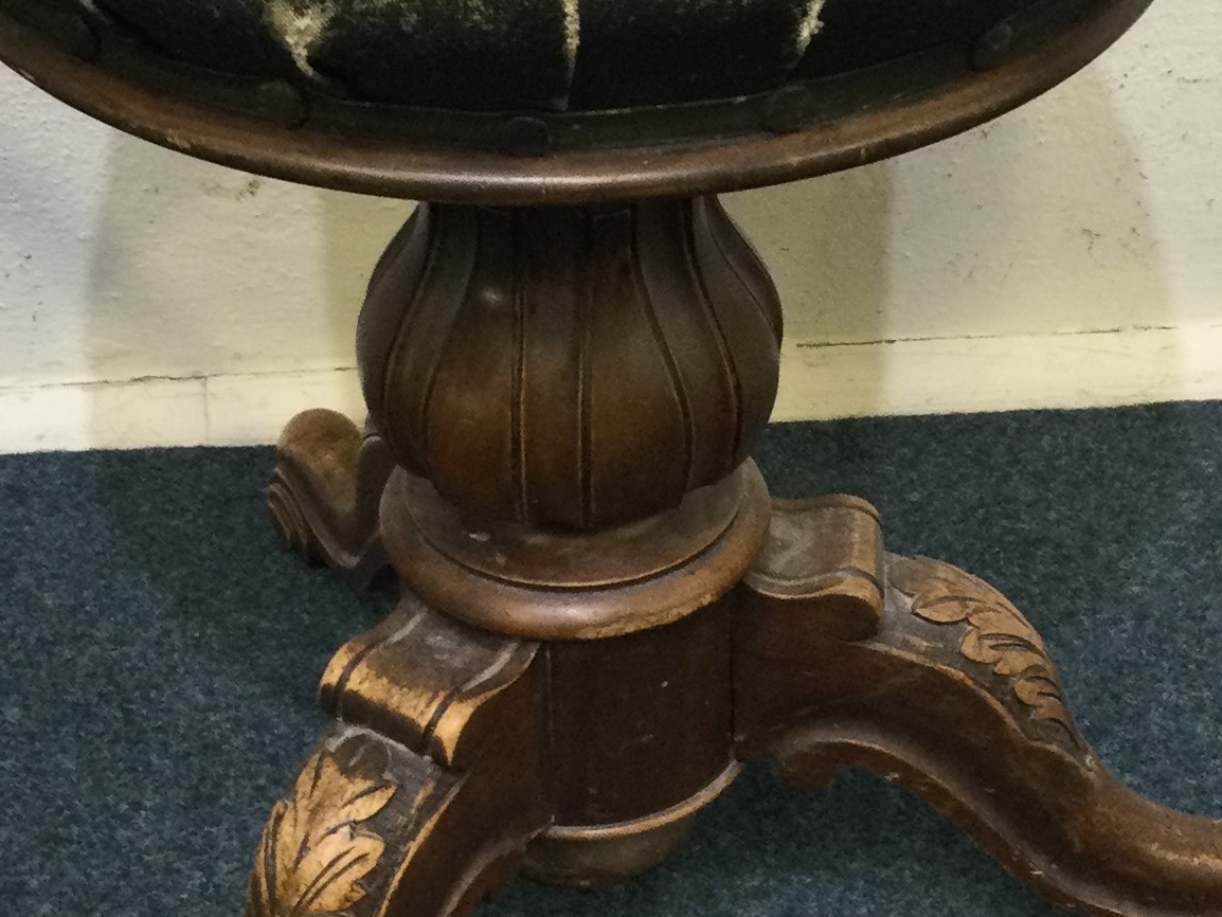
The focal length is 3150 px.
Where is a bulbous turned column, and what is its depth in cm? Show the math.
Pixel: (569, 411)
Endpoints: (569, 634), (574, 210)
Apparent size = sqrt((574 - 569)^2 + (634 - 210)^2) = 424 px
Physical size: about 11.7 cm
Depth = focal length * physical size / apparent size = 3150 * 11.7 / 424 = 86.9 cm
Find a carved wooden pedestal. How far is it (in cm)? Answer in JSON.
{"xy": [592, 733], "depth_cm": 92.9}
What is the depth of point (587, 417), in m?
0.852
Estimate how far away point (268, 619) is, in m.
1.118
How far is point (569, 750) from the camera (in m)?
0.935
